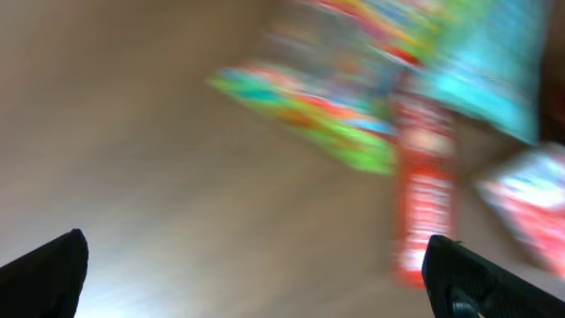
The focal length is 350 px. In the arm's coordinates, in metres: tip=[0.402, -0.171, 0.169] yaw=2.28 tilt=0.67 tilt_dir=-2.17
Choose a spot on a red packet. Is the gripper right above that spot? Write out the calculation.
Red packet: at (427, 149)
Going straight down, the gripper lands at: (302, 217)
Gap right in the picture ≈ 0.089 m
Gap up in the picture ≈ 0.049 m
Picture right, in the arm's axes = (cos(yaw), sin(yaw)) = (cos(2.28), sin(2.28)) = (-0.651, 0.759)
Picture up, in the arm's axes = (-sin(yaw), cos(yaw)) = (-0.759, -0.651)
Move = gap right × picture right + gap up × picture up = 0.089 × (-0.651, 0.759) + 0.049 × (-0.759, -0.651) = (-0.095, 0.036) m
Goal = tip + move = (0.402, -0.171) + (-0.095, 0.036) = (0.307, -0.135) m
Length of the move = √((-0.095)² + 0.036²) = 0.102 m
Lined up (within 0.02 m)? 0.102 ≥ 0.02, so no
